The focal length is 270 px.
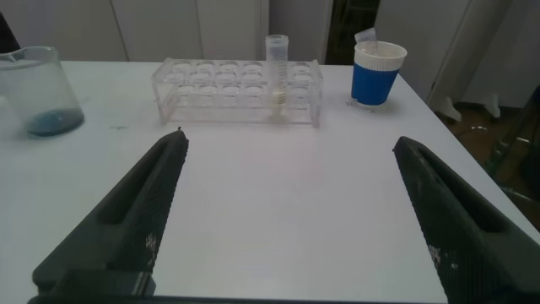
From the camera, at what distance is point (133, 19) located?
50.34 inches

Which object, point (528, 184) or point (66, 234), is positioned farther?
point (528, 184)

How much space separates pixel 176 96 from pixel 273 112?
152 mm

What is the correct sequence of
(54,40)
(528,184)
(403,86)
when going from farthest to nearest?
(528,184) → (54,40) → (403,86)

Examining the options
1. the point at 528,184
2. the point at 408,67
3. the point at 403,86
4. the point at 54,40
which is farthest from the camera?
the point at 408,67

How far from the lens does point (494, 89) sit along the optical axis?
1.748 m

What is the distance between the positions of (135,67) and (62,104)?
0.761 ft

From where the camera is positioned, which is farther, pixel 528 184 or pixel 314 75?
pixel 528 184

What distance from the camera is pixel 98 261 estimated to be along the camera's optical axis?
2.58 inches

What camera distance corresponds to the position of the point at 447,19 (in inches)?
51.89

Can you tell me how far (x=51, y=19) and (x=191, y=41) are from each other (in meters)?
0.574

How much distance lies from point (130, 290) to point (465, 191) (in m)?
0.100

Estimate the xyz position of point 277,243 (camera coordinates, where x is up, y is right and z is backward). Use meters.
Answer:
(-0.085, 0.009, -0.262)

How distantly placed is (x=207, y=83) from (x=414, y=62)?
1.467 meters

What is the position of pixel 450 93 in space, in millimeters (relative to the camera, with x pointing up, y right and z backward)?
(390, 1148, -1710)

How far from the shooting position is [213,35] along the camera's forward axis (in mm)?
1231

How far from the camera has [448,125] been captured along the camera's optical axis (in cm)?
165.1

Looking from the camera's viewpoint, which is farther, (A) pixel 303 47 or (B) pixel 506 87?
(B) pixel 506 87

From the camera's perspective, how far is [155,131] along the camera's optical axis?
1.322ft

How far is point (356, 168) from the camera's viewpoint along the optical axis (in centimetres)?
34.5

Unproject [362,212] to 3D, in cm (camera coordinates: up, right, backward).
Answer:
(-6.1, 10.1, -29.2)

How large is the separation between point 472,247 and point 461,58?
6.129 ft

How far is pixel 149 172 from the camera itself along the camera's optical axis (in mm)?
96
